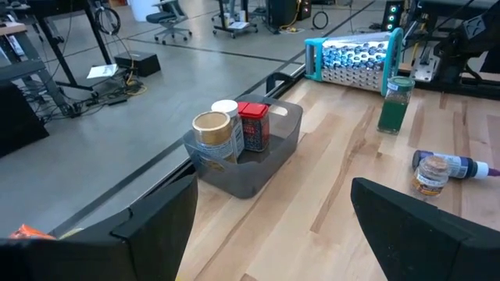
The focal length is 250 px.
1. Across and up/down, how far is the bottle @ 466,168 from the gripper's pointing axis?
Right 27.5 centimetres / down 9.1 centimetres.
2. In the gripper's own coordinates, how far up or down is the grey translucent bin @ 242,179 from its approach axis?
Down 11.1 centimetres.
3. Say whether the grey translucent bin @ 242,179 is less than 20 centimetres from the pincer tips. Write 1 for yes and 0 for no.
0
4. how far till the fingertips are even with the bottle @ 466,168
20.8 centimetres.
